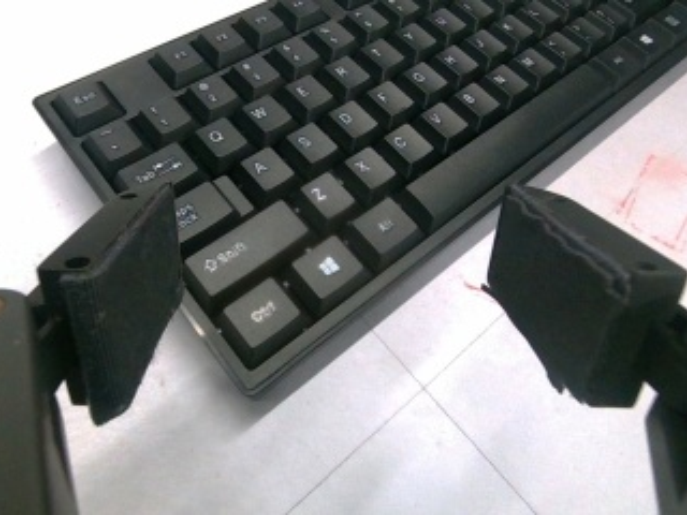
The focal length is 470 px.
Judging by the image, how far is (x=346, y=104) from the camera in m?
0.167

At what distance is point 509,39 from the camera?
0.659 feet

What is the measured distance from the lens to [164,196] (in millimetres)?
96

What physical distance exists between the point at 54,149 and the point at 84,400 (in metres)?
0.123

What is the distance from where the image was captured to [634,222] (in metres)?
0.188

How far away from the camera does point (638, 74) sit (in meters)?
0.211

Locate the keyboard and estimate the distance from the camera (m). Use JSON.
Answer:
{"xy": [333, 140], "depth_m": 0.165}

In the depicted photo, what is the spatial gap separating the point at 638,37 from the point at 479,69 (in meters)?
0.084

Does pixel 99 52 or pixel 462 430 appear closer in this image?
pixel 462 430

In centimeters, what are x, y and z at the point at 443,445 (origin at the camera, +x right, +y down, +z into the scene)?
(2.8, 5.4, 13.5)

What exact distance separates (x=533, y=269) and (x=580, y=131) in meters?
0.121

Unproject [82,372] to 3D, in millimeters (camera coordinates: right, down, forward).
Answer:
(-43, 19, 73)

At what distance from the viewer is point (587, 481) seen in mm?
137

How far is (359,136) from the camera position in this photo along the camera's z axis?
0.161 meters

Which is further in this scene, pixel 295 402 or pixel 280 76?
pixel 280 76

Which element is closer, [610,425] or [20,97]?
[610,425]

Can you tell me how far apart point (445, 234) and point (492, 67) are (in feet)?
0.285

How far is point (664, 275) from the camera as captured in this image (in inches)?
2.96
